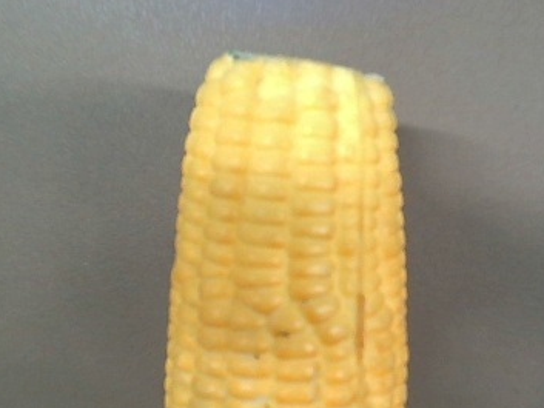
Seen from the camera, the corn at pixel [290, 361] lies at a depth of 108 mm.
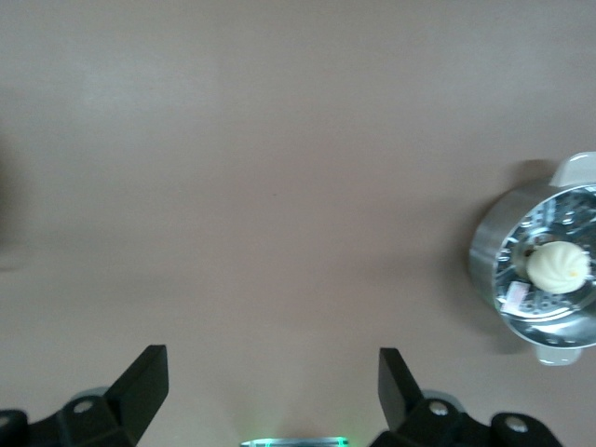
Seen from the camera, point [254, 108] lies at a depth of 498 mm.
